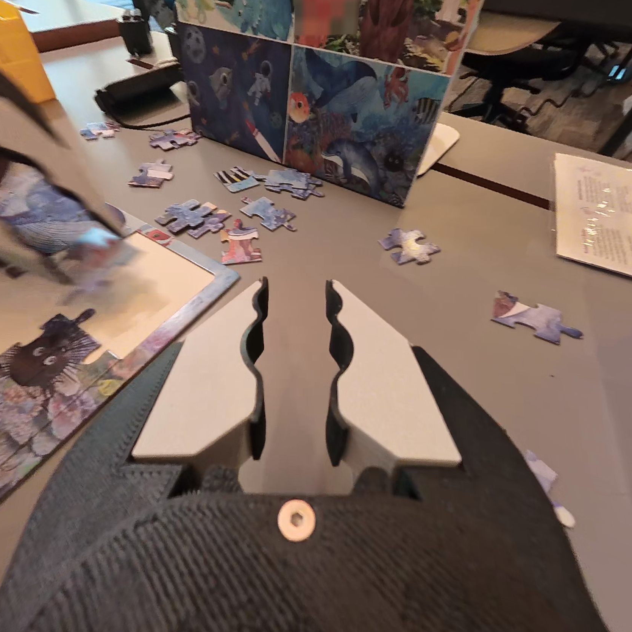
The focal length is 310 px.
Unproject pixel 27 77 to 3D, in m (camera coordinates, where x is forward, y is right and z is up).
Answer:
(0.402, -0.413, 0.340)

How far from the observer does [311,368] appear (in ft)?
0.68

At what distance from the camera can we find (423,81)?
0.25 metres

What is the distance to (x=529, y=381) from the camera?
213mm

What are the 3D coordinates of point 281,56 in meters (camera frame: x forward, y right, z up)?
(0.294, -0.036, 0.256)

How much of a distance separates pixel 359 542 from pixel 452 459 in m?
0.03

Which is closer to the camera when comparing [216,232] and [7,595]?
[7,595]

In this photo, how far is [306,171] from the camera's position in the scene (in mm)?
351

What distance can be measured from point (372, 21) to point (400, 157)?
0.351 feet

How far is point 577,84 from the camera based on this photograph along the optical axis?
8.934ft

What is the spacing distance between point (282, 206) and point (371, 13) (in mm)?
168

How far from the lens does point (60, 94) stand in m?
0.45

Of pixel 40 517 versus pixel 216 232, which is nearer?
pixel 40 517

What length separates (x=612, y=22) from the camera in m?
0.22

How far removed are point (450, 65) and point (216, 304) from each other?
0.26 metres

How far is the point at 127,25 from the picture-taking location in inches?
21.48

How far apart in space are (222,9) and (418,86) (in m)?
0.22

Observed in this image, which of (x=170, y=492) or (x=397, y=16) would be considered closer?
(x=170, y=492)

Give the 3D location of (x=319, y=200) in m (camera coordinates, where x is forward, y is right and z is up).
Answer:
(0.323, 0.002, 0.123)

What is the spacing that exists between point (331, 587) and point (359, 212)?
1.017 feet

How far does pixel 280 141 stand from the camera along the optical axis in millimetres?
345
